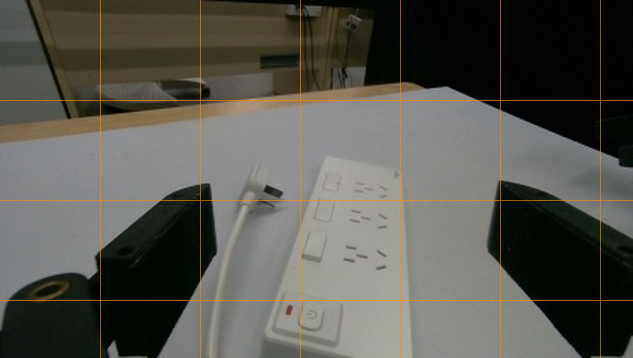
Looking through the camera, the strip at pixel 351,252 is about 241 millimeters away.
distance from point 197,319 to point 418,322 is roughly 150 millimeters
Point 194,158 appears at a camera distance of 364 millimeters.
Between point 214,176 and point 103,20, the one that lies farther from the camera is point 103,20.
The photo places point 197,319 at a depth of 210 millimeters.
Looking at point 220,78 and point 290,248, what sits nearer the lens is point 290,248.
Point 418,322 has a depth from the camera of 226 millimeters.
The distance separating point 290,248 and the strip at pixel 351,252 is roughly 57 millimeters.
